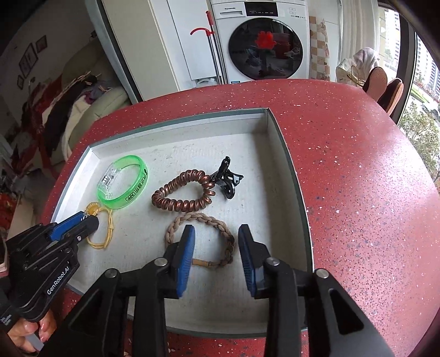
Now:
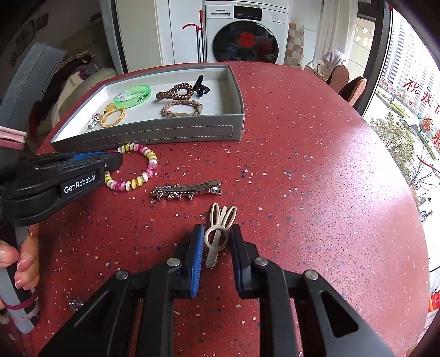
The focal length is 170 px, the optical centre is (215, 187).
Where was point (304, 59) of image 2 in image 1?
[330, 56]
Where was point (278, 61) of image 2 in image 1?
[304, 63]
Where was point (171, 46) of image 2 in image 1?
[182, 55]
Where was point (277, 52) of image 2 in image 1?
[299, 50]
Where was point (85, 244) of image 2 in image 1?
out of view
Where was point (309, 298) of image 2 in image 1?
on the gripper
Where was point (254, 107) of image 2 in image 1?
[319, 217]
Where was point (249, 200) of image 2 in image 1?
out of view
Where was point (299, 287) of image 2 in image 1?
on the gripper
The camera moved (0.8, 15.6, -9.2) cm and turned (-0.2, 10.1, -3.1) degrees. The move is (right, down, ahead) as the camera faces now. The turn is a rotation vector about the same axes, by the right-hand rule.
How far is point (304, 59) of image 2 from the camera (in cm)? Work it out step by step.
Match in image 1: (330, 56)
Lens distortion: too large to triangulate
Depth by eye ≈ 96.5 cm
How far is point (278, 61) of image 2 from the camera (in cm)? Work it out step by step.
Match in image 1: (304, 63)
Lens distortion: too large to triangulate
Depth by eye ≈ 98.3 cm
